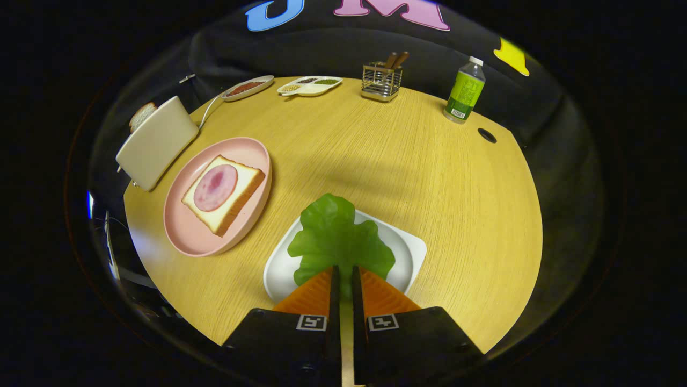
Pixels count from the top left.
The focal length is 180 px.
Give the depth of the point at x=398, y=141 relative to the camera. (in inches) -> Around 10.6 inches.
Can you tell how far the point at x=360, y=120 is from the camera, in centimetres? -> Around 30.4 centimetres.
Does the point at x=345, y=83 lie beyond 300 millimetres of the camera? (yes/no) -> Yes.
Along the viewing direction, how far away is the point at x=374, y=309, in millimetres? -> Around 81 millimetres.
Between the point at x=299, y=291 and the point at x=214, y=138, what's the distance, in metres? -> Around 0.427 metres.
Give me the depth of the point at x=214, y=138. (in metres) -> Around 0.304 metres.
